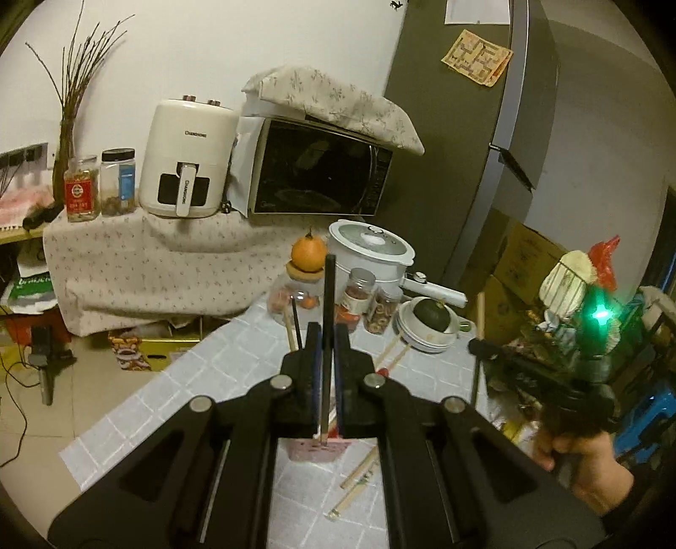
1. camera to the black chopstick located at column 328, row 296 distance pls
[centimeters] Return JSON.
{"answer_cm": 12.6}
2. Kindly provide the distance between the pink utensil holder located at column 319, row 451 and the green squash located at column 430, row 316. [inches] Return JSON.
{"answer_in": 15.9}
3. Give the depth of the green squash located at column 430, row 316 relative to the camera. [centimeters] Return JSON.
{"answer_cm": 56.6}
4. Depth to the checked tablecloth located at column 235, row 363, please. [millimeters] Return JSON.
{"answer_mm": 431}
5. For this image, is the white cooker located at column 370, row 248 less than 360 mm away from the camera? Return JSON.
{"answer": false}
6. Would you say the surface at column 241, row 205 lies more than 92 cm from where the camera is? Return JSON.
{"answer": false}
